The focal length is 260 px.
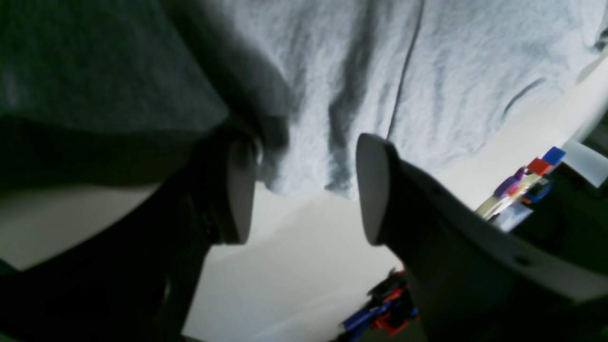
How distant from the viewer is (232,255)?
162 millimetres

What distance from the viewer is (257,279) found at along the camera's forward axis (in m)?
0.20

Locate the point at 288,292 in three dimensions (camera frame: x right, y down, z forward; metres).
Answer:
(-0.016, 0.121, 0.261)

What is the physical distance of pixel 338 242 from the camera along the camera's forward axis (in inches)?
9.34

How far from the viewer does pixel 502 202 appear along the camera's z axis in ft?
1.62

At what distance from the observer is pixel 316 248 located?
221mm

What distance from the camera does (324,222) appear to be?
196mm

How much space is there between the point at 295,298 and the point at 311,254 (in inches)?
3.56

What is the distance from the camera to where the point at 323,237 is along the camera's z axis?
0.21 metres

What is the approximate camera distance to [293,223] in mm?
174

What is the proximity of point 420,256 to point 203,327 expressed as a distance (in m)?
0.21

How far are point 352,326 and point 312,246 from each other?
445mm

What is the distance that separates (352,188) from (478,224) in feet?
0.37

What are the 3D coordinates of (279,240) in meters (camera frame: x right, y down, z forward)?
(-0.017, 0.047, 0.178)

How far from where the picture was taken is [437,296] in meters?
0.07

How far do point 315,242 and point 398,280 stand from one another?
0.38 meters

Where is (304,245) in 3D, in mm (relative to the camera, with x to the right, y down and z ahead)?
(0, 59, 206)
